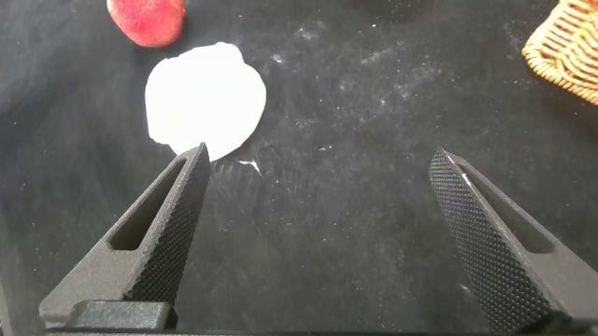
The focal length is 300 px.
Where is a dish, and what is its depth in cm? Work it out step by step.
Position in the image: (206, 101)
Edges: (147, 126), (262, 81)
Size in the image = √((262 − 147)² + (126 − 81)²) = 123 px
Actual size ≈ 10.8 cm
Distance = focal length × actual size ÷ size in the image = 300 × 10.8 ÷ 123 = 26.3 cm
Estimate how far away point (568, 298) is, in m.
0.067
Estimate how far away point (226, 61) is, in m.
0.254
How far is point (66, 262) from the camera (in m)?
0.276
